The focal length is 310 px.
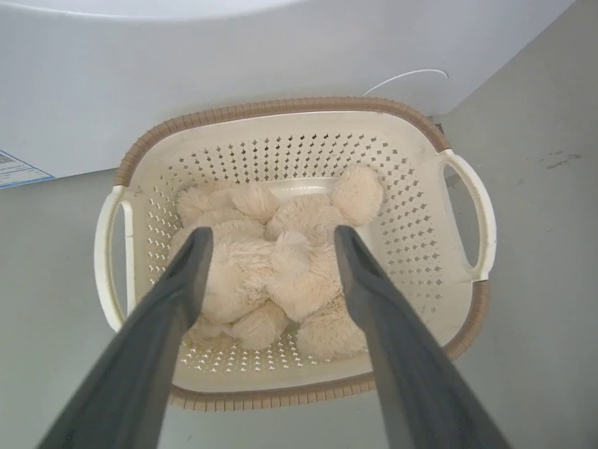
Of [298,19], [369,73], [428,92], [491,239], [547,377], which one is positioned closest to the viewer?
[298,19]

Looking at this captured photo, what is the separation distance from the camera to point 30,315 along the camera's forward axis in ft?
1.15

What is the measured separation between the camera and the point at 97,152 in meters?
0.32

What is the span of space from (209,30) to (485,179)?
431 mm

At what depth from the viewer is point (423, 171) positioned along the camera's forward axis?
307 millimetres

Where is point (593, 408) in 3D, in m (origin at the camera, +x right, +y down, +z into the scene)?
(0.388, 0.243, 0.400)

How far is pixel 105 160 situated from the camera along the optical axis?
1.103 feet

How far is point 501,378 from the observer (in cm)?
39.8

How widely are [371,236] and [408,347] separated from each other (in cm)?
35.2

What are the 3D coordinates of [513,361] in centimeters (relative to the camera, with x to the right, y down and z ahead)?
(27.8, 17.8, 40.4)

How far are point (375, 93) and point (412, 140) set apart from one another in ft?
0.23

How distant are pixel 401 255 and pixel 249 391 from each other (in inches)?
8.77

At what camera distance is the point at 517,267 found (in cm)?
43.4

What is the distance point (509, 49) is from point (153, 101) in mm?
346

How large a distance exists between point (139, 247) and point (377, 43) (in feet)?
0.87

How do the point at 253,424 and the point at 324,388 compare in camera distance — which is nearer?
the point at 324,388

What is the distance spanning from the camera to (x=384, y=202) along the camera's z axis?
1.255 feet

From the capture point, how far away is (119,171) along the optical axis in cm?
24.3

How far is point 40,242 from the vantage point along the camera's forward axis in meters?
0.37

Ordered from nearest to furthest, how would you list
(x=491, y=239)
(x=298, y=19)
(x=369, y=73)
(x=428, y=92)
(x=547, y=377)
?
(x=298, y=19)
(x=491, y=239)
(x=369, y=73)
(x=428, y=92)
(x=547, y=377)

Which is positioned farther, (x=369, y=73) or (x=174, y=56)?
(x=369, y=73)

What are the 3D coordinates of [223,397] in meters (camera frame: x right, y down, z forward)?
(-0.055, 0.124, 0.217)

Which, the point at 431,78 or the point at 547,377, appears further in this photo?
the point at 547,377
